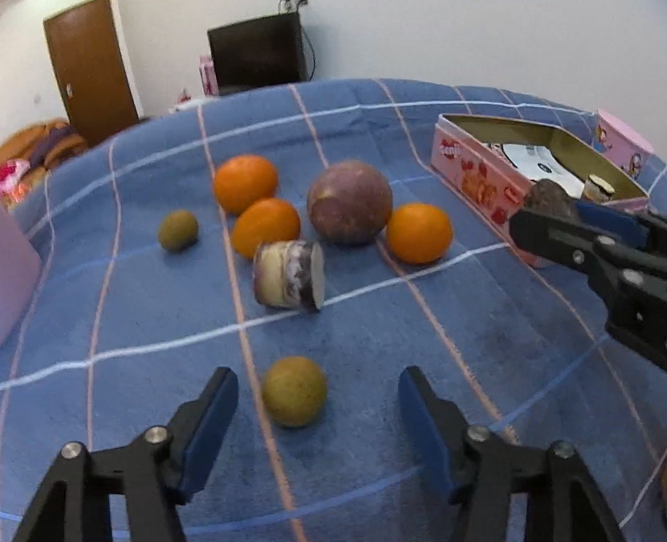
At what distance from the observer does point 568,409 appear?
0.347 ft

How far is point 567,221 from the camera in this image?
94 millimetres

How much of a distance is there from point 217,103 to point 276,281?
21.2cm

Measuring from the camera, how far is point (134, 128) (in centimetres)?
23.1

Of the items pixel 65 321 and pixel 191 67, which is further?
pixel 191 67

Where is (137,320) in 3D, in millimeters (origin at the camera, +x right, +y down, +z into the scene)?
(-110, 26, 148)

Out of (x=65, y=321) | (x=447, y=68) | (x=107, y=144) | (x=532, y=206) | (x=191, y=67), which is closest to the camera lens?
(x=532, y=206)

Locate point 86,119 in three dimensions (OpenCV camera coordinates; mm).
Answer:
(-2968, -1953, 2553)

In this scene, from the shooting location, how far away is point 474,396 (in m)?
0.118

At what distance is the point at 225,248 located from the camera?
0.628 feet

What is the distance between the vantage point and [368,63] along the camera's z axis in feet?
3.855

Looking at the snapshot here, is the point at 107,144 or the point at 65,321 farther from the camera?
the point at 107,144

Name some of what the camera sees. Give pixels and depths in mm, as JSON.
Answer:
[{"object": "bench", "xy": [479, 331], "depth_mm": 142}, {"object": "large purple-brown round fruit", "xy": [350, 201], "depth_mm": 159}, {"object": "small greenish-brown fruit", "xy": [294, 392], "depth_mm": 104}, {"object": "pink open tin", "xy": [479, 174], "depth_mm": 204}]

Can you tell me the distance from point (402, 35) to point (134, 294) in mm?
1357

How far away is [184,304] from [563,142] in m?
0.424

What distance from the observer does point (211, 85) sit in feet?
5.779

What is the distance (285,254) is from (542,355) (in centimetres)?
13.8

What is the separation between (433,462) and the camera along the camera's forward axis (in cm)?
7.1
